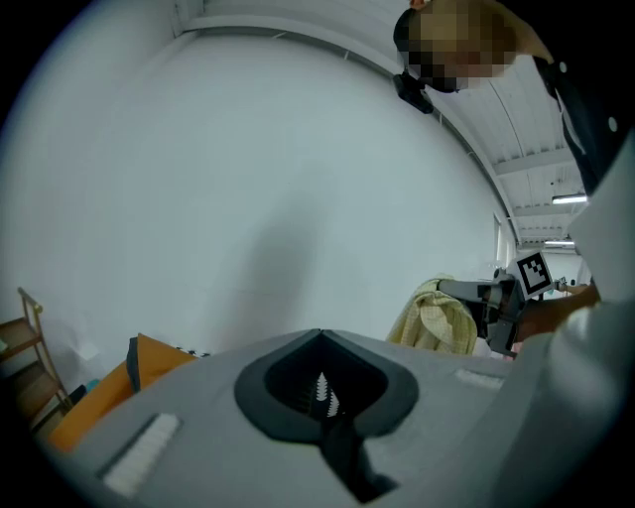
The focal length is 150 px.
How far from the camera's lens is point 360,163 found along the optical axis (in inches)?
26.73

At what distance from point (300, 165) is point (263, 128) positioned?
249 mm

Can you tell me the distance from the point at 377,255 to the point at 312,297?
0.376 meters

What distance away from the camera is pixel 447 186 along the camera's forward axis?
0.942 meters

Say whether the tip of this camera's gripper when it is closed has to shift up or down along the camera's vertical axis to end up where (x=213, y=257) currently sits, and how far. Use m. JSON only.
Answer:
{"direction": "up", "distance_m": 0.045}

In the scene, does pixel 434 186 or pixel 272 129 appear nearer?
pixel 272 129

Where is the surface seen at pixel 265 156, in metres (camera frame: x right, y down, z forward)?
(-0.220, -0.411, 0.537)

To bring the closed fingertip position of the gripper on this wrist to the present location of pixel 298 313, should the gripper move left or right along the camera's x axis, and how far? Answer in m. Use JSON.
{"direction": "left", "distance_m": 0.092}

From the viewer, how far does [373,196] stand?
70.1cm

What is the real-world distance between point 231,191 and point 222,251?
22.9 cm

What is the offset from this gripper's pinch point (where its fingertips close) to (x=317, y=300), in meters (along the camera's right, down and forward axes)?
(-0.010, 0.137, 0.508)

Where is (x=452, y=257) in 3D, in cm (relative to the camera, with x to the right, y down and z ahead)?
(105.5, 1.8, 94.7)

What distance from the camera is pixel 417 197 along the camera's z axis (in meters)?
0.807

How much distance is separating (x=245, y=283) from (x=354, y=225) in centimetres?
52.1

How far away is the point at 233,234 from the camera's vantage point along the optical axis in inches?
20.07

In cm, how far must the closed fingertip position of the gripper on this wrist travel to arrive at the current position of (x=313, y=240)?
51.2

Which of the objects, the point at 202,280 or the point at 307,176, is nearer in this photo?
the point at 202,280

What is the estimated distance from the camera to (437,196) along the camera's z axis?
0.880 metres

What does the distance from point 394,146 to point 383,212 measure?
19.09 inches

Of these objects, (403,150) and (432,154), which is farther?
(432,154)

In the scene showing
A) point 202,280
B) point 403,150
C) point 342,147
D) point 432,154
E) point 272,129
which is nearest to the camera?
point 202,280

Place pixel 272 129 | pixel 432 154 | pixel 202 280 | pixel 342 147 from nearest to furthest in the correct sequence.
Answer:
1. pixel 202 280
2. pixel 272 129
3. pixel 342 147
4. pixel 432 154

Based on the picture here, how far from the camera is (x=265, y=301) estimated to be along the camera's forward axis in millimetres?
550

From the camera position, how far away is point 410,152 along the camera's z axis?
2.634ft

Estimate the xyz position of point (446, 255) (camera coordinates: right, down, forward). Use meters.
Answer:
(0.954, 0.002, 0.916)

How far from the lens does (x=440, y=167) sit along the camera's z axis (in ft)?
3.009

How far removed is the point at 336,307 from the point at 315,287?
14.1cm
